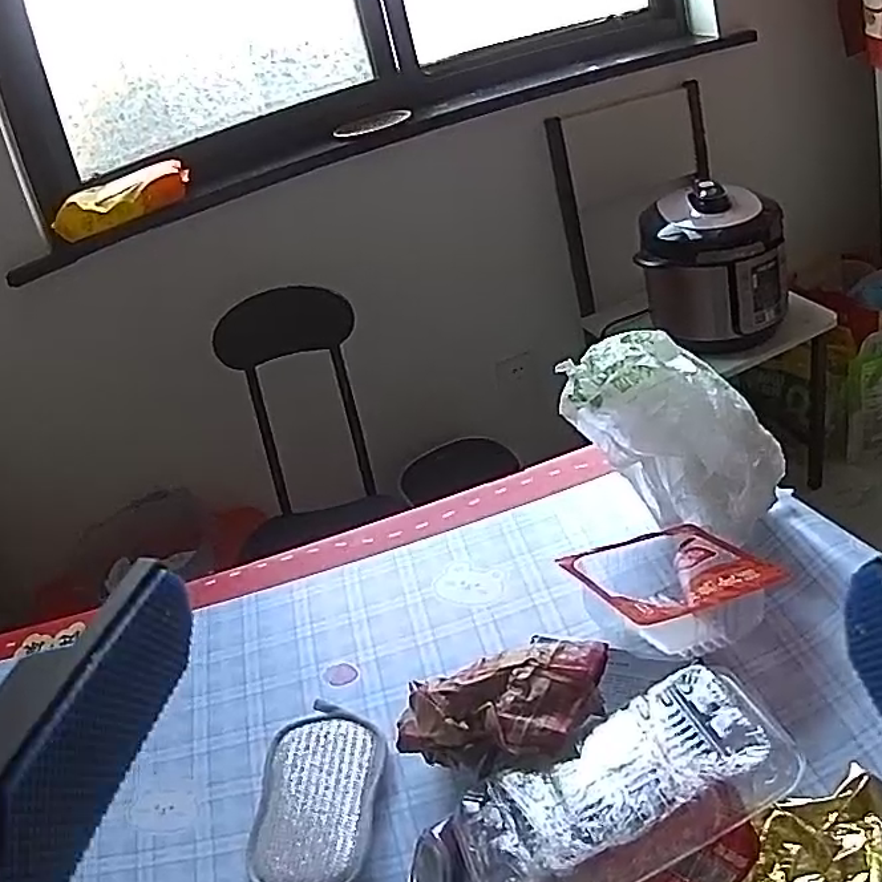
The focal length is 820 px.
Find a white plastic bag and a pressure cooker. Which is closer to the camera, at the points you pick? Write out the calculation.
White plastic bag: pixel (675, 440), depth ≈ 63.5 cm
Pressure cooker: pixel (709, 266), depth ≈ 139.8 cm
Depths: 63.5 < 139.8
Closer to the camera: white plastic bag
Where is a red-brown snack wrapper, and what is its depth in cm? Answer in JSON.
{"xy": [508, 691], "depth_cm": 44.2}
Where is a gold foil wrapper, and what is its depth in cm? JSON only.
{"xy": [820, 869], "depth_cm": 38.2}
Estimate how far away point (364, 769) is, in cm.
51.3
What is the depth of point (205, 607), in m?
0.719
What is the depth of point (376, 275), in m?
1.532
